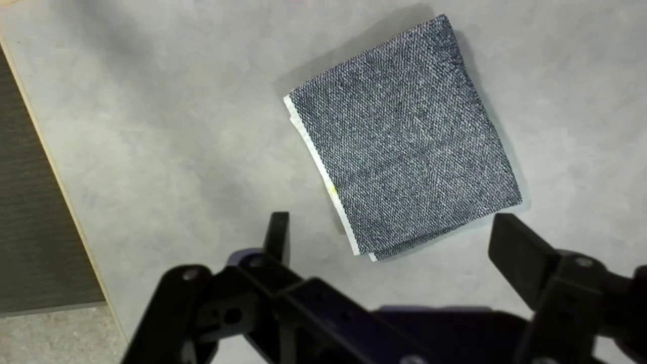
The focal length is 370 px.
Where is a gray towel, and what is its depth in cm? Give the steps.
Location: (389, 119)
Endpoints: (362, 53), (440, 235)
Size in pixels = √((440 - 362)² + (235 - 53)²) = 198 px
True size ≈ 24.9 cm
Distance = focal length · true size / size in pixels = 370 · 24.9 / 198 = 46.5 cm
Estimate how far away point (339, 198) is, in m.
0.466
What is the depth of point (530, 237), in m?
0.133
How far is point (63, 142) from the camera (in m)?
0.506
